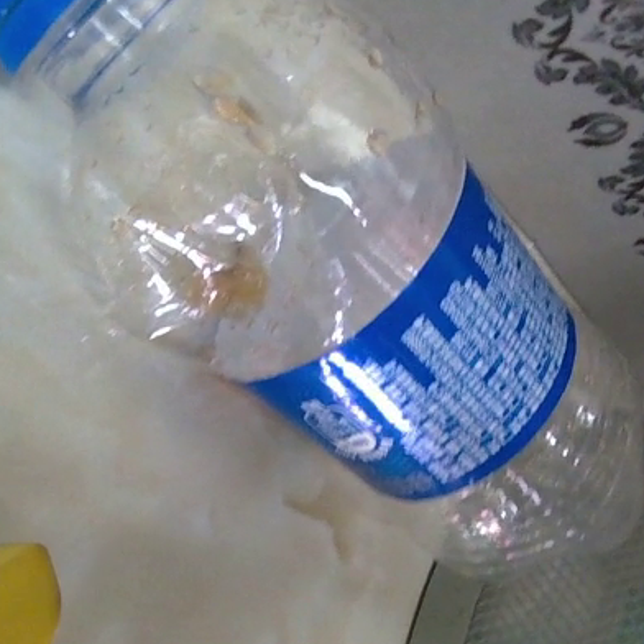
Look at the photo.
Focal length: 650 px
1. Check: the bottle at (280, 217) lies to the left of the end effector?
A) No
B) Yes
B
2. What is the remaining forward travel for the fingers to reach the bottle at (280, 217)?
0.015 m.
